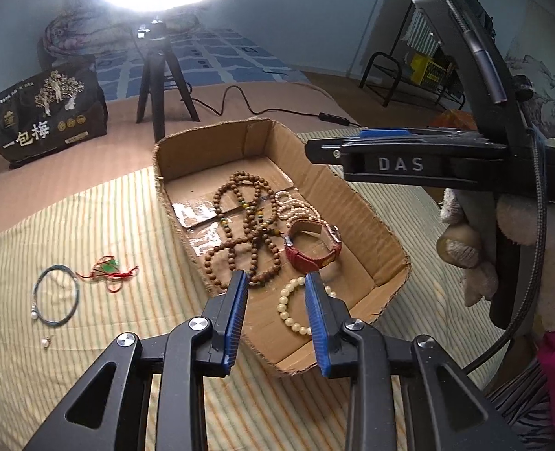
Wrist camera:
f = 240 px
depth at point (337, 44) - 59.2 inches.
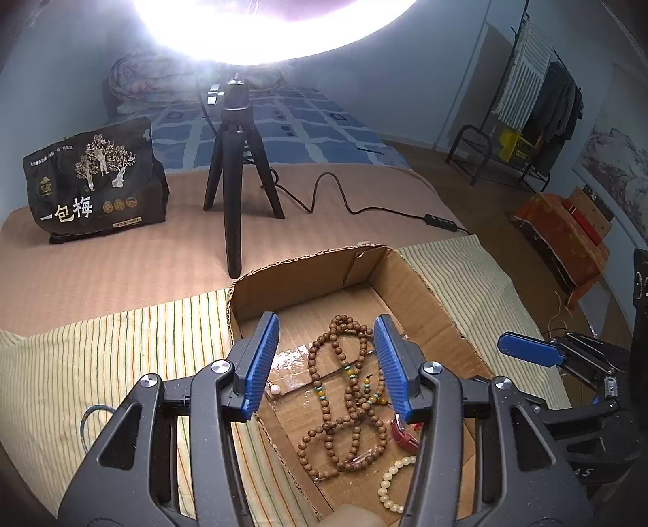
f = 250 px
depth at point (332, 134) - 25.7 inches.
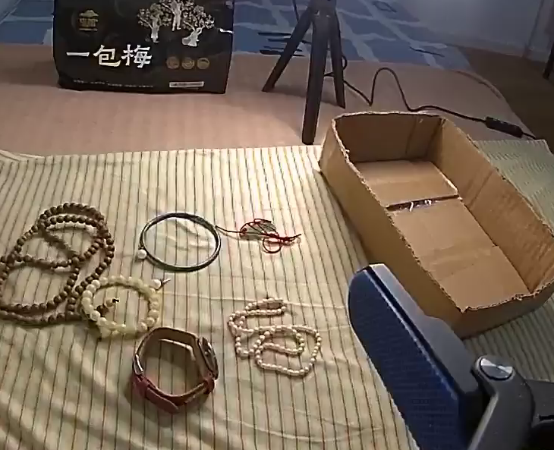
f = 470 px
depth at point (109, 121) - 20.4 inches.
